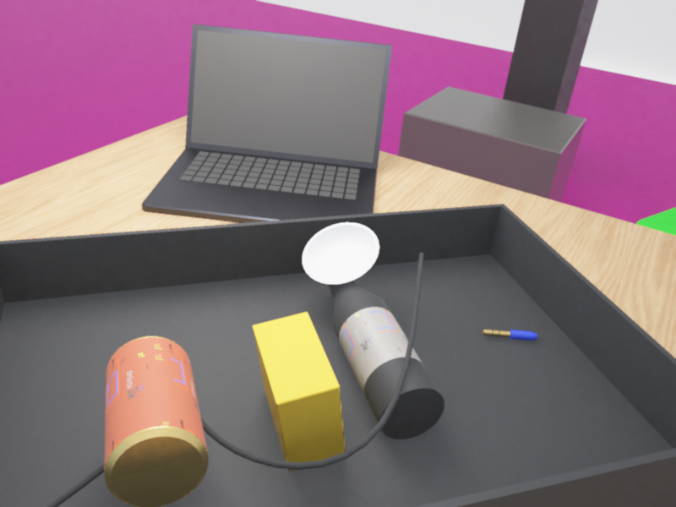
The can @ (152, 424) and the plug @ (511, 334): how much farther off is the second one? Round it. -> approximately 28 cm
What distance is the bottle @ (384, 362) from the camera at? Round it. -> approximately 56 cm
Any idea how far the bottle @ (384, 362) is from the plug @ (511, 334)? Round it. -> approximately 20 cm
Quick one: how much further out is the spot at (310, 258) than the spot at (264, 339)? Round it. -> approximately 17 cm
Tell me which of the spot at (78, 307) and the spot at (193, 103) sits nearer to the lens. -> the spot at (78, 307)
What depth would a depth sensor at the camera report for the spot at (465, 446)? Round it. -> approximately 55 cm
Depth reading at the bowl @ (340, 253)? Round it. -> approximately 70 cm
